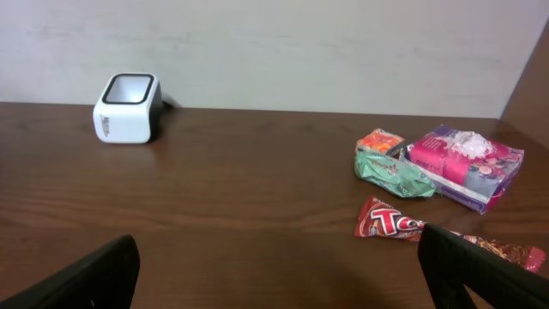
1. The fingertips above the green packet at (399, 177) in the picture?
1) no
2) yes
1
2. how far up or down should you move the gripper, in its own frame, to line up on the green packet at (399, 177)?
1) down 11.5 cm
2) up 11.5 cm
1
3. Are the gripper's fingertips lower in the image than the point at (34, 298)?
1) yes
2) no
2
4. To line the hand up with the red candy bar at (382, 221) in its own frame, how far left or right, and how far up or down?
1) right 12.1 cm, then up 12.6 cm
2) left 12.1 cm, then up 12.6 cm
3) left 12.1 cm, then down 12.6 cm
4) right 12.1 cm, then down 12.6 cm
4
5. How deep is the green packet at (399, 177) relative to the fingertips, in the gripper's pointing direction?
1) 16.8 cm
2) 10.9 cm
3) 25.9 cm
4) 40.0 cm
3
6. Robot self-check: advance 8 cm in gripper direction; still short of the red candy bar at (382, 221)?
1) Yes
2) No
1
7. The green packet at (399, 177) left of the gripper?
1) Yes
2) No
2
